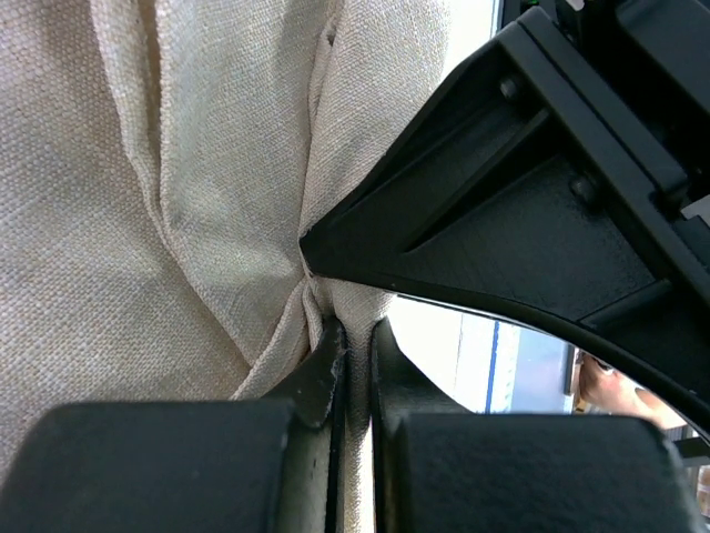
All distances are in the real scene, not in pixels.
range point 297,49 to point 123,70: 5.5 cm
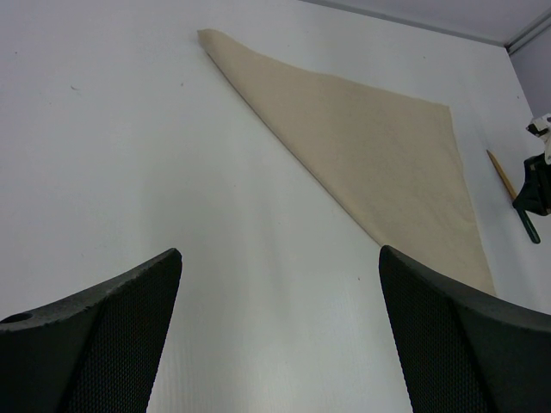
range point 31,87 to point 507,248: 75.6 cm
